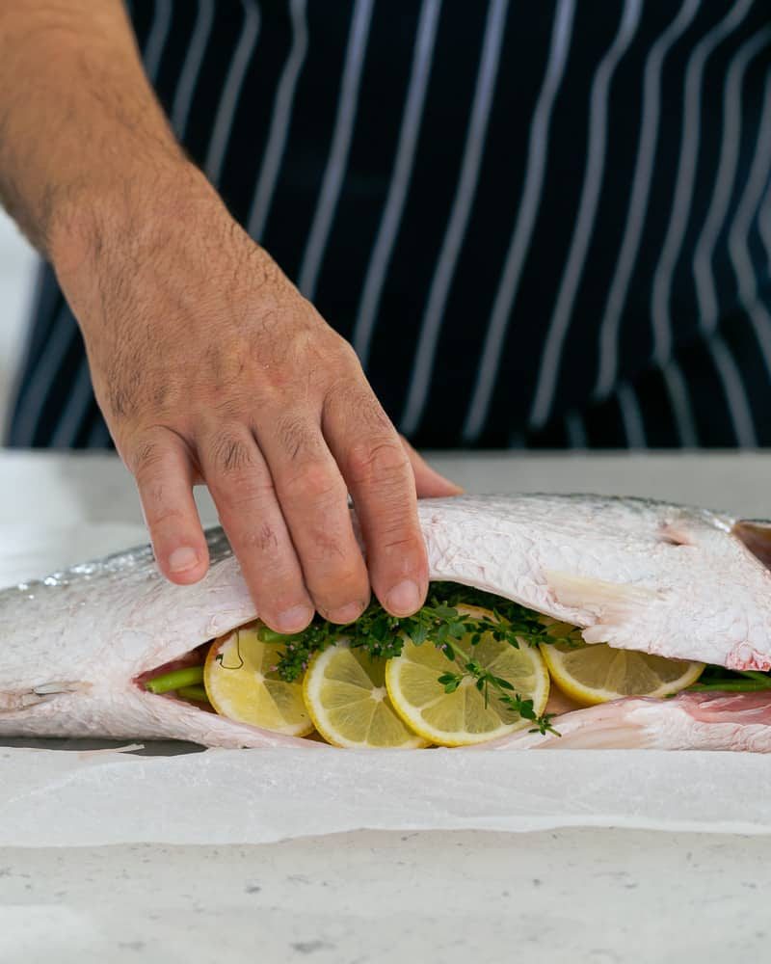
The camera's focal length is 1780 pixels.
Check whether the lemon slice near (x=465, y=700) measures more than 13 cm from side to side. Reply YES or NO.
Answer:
NO.
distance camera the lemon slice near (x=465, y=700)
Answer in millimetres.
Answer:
682
